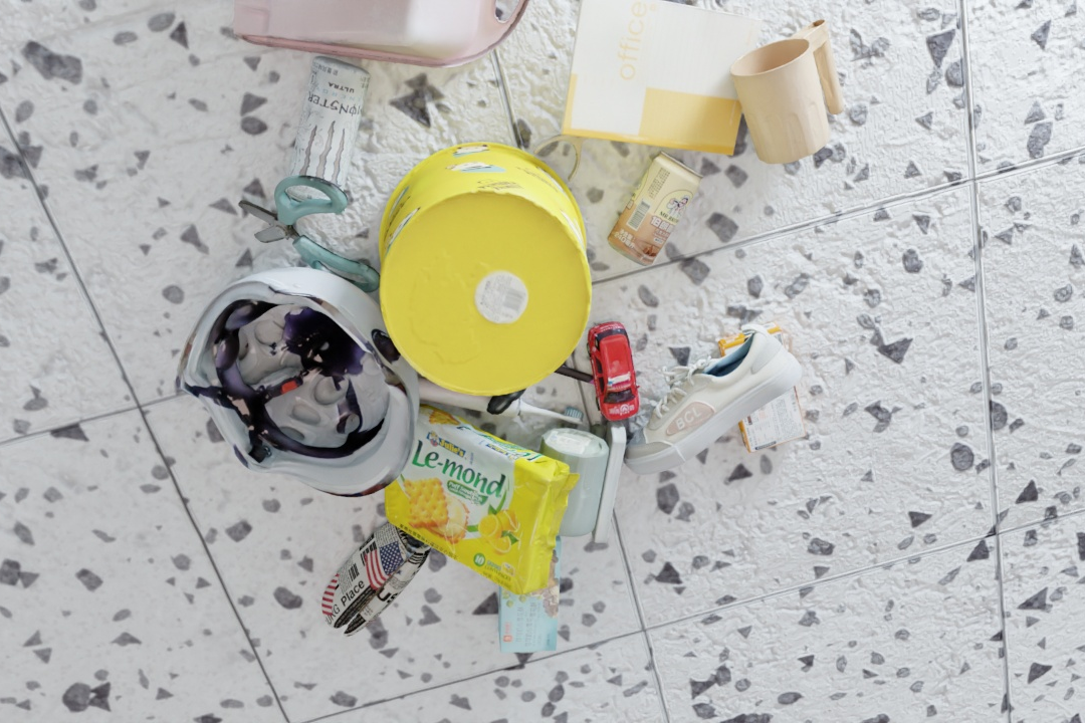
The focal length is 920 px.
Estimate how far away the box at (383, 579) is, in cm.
115.3
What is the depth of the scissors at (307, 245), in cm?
94.8
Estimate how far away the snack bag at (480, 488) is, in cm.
106.0
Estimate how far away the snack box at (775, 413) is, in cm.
112.6
